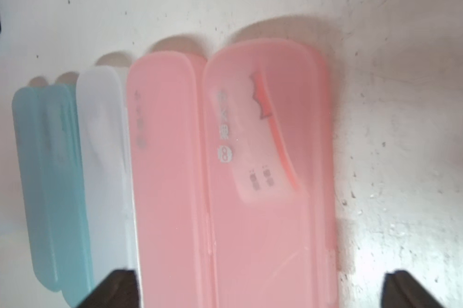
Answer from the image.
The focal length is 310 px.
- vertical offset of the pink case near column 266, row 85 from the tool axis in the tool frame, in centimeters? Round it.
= up by 3
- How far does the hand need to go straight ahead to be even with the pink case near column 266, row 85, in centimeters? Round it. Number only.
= 9
